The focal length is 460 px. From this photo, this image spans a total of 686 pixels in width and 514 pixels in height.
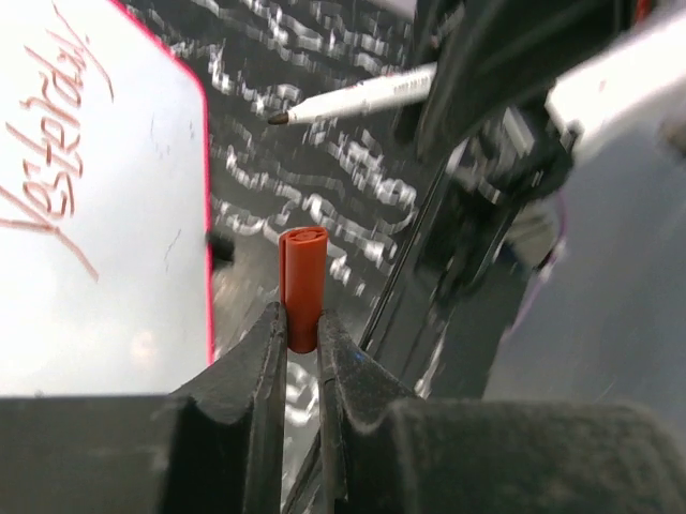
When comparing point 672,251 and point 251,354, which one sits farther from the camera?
point 672,251

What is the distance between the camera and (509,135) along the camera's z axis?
40.0 centimetres

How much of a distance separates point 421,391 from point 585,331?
0.643 ft

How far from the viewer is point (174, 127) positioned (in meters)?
0.403

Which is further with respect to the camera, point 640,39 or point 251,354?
point 640,39

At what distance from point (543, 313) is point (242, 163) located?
13.65 inches

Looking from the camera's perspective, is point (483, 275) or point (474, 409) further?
point (483, 275)

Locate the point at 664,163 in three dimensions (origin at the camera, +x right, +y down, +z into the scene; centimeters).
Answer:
(41.4, -12.1, 62.6)

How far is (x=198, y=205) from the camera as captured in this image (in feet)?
1.343

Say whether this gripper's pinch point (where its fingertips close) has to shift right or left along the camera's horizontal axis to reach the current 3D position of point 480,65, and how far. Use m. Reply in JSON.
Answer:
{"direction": "right", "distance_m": 0.060}

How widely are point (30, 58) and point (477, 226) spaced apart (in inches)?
16.11

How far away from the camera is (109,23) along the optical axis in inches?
13.97

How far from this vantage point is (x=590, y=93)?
1.245 feet

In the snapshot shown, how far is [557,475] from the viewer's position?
0.104 ft

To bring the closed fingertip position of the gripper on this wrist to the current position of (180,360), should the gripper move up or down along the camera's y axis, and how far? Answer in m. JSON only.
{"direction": "down", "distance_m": 0.058}

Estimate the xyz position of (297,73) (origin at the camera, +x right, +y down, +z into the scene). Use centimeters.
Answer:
(-5.4, -21.6, 54.2)

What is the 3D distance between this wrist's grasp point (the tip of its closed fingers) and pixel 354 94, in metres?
0.075

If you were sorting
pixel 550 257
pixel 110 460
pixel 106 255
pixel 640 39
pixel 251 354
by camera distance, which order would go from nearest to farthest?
1. pixel 110 460
2. pixel 251 354
3. pixel 106 255
4. pixel 640 39
5. pixel 550 257

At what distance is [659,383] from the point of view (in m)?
0.489

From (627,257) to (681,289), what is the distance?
0.226 feet

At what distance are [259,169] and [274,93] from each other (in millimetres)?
105

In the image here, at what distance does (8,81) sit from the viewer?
25.6 centimetres

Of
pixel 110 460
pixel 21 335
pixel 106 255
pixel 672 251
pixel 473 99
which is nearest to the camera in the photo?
pixel 110 460

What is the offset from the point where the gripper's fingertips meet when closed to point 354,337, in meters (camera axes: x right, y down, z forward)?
(0.023, 0.056, 0.282)

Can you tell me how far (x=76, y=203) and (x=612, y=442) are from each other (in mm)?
314

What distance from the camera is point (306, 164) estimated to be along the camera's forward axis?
0.495 meters

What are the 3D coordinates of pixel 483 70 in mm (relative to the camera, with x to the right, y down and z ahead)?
(48, -64, 163)
